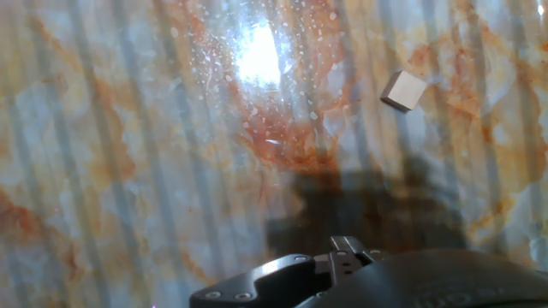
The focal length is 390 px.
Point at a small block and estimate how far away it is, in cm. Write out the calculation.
Pixel: (406, 86)
Opposite edges: (394, 107), (412, 75)
Apparent size = sqrt((412 - 394)^2 + (107 - 75)^2) = 37 px
Real size: about 3.6 cm
Distance from the camera = focal length * real size / apparent size = 390 * 3.6 / 37 = 37.9 cm
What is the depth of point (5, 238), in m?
0.432
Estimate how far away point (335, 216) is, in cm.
43.4
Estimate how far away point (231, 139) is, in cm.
42.2
